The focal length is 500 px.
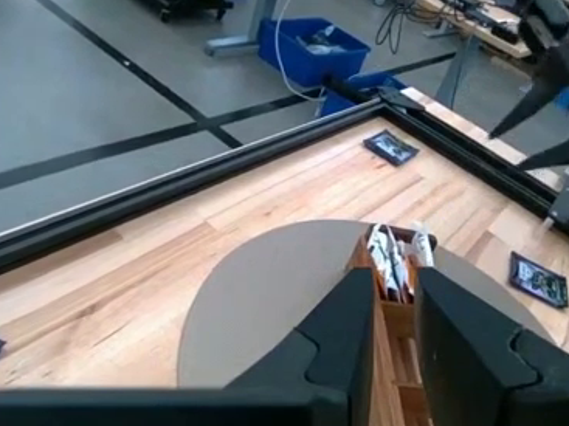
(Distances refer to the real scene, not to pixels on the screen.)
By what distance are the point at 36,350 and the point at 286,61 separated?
8.372 ft

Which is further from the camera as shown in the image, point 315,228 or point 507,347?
point 315,228

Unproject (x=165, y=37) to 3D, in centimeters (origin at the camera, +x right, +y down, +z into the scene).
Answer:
(-63.3, -94.7, 279.2)

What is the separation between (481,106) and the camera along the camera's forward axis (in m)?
3.252

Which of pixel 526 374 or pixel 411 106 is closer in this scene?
pixel 526 374

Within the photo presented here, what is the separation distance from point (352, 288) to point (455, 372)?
2.4cm

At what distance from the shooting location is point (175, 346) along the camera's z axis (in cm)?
39.4

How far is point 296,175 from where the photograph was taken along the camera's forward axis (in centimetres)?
60.9

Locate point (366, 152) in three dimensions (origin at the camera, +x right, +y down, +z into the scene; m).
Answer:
(0.117, -0.086, 0.701)

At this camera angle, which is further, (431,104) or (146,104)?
(146,104)

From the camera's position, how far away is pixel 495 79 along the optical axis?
3764 mm

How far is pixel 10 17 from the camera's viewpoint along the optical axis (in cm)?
250.4

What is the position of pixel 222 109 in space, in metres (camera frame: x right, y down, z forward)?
(-0.279, -0.484, 2.382)

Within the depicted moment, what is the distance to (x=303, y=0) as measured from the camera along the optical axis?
11.694 ft

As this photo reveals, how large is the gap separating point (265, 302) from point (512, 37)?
5.696 feet

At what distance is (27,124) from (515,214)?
1.803 meters

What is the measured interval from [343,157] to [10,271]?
0.407 meters

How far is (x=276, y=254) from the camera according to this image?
1.623 feet

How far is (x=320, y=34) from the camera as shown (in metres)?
3.043

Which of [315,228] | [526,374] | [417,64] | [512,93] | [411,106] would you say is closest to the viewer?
[526,374]

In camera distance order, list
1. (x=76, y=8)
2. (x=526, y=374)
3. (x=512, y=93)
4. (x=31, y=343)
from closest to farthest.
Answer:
(x=526, y=374) → (x=31, y=343) → (x=76, y=8) → (x=512, y=93)

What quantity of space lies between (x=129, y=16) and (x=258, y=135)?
119.9 cm

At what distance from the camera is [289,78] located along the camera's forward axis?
274.1 centimetres
